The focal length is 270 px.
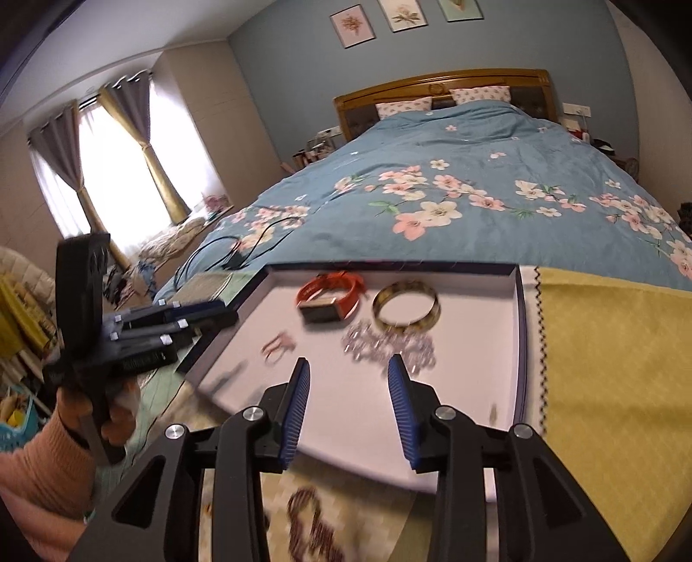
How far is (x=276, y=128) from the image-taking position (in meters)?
2.359

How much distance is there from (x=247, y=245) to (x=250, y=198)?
193.8cm

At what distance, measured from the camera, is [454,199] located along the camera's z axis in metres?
0.520

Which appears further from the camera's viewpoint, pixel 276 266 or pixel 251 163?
pixel 251 163

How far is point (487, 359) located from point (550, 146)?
3.833 ft

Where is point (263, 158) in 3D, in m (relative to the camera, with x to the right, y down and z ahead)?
(-0.899, -1.500, 2.450)

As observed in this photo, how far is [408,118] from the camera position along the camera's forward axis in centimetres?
147.7

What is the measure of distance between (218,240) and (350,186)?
0.540m

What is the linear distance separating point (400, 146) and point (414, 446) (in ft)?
3.762

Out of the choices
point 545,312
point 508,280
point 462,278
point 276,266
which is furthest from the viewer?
point 276,266

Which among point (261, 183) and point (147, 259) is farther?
point (261, 183)

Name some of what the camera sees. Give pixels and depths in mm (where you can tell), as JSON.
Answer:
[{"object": "tortoiseshell bangle", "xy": [407, 327]}, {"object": "orange-strapped watch", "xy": [333, 293]}, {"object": "shallow white-lined tray", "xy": [475, 367], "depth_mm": 174}, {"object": "pink flower ring", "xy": [277, 345]}, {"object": "blurred dark bead string", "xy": [311, 518]}, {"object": "clear bead bracelet", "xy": [389, 345]}]

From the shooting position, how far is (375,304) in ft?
0.811

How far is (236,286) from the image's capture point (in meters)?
0.388

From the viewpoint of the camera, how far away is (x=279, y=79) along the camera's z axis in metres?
1.904

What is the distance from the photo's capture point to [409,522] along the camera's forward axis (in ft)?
0.363

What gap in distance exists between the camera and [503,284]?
207 millimetres

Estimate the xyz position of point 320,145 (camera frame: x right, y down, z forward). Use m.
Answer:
(-0.257, -1.477, 2.235)
